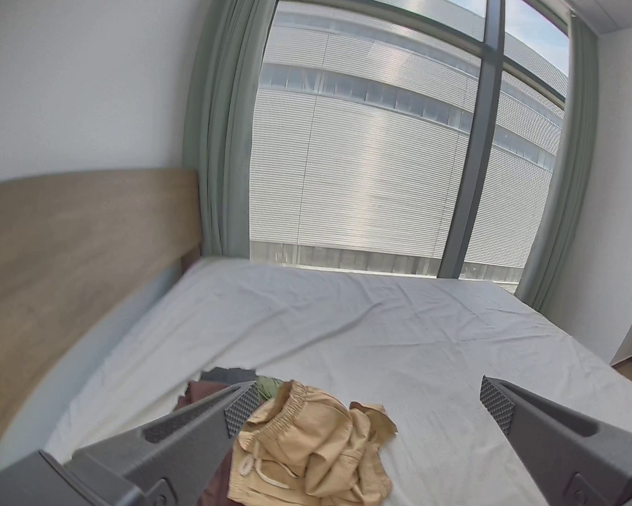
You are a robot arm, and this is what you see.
between the spot at pixel 357,362 and the spot at pixel 275,274 which is further from camera
spot at pixel 275,274
between the spot at pixel 475,61 and the spot at pixel 150,318 which is further from camera
spot at pixel 475,61
between the spot at pixel 254,467 and the spot at pixel 396,429 which is further from camera
spot at pixel 396,429
What is the depth value of the spot at pixel 351,293? I need it in centimeters. Just the number.
111.4
Distance, the spot at pixel 357,362 to the spot at pixel 275,274? I need it in centimeters. Just the number.
68.5
